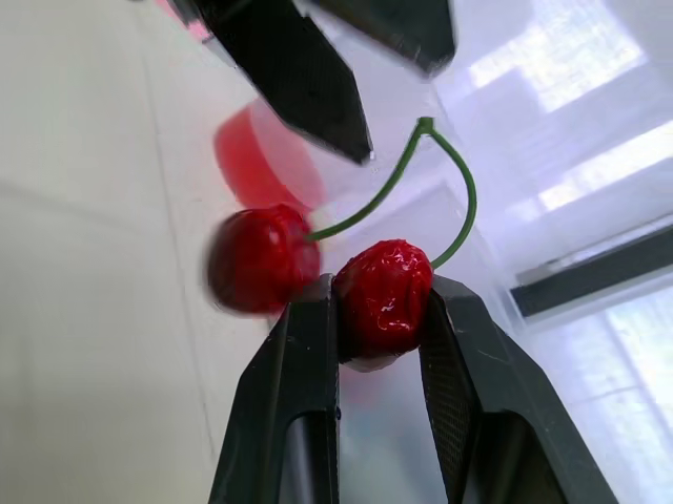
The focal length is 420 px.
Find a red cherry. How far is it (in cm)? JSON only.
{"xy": [263, 259], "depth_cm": 9.1}
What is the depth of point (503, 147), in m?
0.755
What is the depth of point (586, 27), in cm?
71.1
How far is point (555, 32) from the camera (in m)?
0.725
